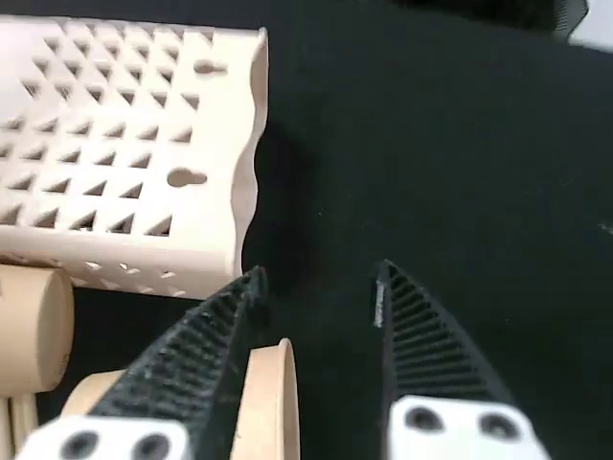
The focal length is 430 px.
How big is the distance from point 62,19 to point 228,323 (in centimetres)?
33.0

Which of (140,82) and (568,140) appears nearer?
(140,82)

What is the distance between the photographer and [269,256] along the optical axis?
256 millimetres

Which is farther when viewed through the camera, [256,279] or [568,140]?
[568,140]

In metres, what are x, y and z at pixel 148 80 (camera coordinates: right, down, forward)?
(-0.081, -0.077, 0.233)

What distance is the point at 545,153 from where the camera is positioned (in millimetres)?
309

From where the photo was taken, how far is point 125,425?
78 millimetres

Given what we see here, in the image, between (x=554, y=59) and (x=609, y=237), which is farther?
(x=554, y=59)

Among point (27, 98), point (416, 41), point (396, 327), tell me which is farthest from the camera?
point (416, 41)

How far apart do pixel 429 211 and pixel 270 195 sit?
10.3 centimetres

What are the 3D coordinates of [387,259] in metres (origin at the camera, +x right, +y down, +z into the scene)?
(0.052, 0.021, 0.262)

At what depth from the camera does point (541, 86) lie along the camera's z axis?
33.9cm

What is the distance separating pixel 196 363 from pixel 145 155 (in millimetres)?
143

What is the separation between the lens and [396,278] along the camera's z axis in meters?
0.12

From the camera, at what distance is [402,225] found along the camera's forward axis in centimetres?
27.3

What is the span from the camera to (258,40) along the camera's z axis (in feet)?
0.80

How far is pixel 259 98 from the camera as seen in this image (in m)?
0.24

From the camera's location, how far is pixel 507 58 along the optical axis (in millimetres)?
349

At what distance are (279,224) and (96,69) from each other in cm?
13.2

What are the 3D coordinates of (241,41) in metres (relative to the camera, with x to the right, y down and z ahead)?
(-0.033, -0.102, 0.244)

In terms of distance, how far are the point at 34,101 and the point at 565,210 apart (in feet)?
1.06

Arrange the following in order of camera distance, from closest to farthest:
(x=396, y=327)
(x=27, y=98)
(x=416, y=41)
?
(x=396, y=327) < (x=27, y=98) < (x=416, y=41)

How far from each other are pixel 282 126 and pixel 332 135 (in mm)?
36
